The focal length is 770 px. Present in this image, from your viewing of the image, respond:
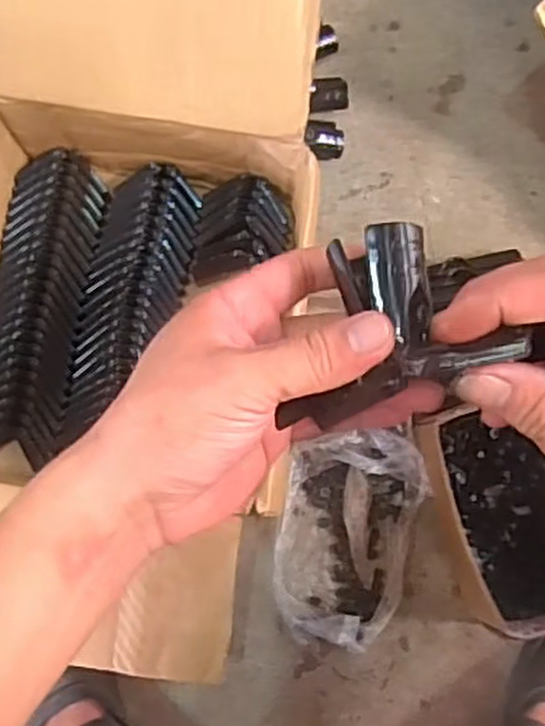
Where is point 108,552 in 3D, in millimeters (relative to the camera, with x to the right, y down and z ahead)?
(-64, 74, 300)

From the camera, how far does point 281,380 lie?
0.975 ft

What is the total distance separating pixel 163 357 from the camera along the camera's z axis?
0.999ft

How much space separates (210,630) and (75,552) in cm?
32.2

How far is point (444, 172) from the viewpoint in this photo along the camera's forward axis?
782 mm

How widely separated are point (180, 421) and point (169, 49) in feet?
1.557

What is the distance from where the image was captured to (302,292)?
35.0 cm

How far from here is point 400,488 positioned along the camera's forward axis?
728 mm

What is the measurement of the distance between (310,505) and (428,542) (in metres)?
0.115

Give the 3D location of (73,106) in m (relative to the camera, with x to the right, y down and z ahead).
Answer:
(-0.168, -0.216, 0.656)

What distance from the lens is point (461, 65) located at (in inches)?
32.25

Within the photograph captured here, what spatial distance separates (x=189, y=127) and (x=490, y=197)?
32.0 cm

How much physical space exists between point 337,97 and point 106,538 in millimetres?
606

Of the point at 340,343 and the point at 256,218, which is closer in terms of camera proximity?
the point at 340,343

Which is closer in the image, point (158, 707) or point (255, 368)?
point (255, 368)

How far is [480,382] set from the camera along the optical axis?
281mm

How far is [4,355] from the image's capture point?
71.2 cm

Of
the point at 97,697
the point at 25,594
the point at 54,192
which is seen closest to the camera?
the point at 25,594

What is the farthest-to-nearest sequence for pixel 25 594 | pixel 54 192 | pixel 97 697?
1. pixel 54 192
2. pixel 97 697
3. pixel 25 594

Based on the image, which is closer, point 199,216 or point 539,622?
point 539,622

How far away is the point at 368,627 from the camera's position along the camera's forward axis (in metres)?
0.699

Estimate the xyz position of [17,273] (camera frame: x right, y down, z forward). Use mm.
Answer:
(-236, -83, 721)

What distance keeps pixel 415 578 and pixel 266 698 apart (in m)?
0.177
